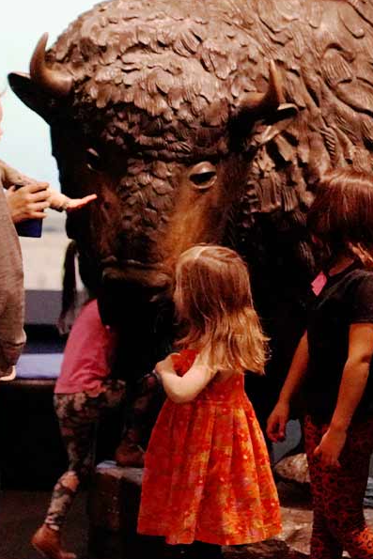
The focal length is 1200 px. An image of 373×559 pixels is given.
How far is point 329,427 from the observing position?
3.15 meters

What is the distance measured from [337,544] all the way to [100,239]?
1.41m

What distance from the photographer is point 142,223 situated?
3966 mm

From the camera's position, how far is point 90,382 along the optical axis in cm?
450

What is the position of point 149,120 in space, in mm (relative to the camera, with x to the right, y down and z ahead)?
(-123, -532, 4030)

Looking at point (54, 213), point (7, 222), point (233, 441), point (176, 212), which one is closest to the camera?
point (7, 222)

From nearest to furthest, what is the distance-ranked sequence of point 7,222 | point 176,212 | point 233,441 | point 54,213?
point 7,222
point 233,441
point 176,212
point 54,213

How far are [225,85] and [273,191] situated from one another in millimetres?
428

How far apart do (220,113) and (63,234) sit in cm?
338

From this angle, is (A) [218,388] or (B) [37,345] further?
(B) [37,345]

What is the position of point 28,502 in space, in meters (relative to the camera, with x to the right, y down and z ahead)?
(-0.73, 1.03, 5.52)

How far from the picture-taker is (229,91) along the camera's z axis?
4.21 meters

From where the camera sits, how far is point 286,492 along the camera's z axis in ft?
14.7

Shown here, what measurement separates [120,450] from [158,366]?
1.36 meters

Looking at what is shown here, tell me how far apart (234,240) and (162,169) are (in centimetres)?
49

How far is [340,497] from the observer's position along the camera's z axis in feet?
10.5

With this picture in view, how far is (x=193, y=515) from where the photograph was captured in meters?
3.10

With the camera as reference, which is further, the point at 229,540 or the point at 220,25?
the point at 220,25

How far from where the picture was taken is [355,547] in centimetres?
320

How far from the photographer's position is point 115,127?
13.4 ft

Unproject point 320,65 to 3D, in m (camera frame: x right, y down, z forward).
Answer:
(0.49, -0.78, 4.40)

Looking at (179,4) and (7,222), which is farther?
(179,4)

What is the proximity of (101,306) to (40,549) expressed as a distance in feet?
3.03
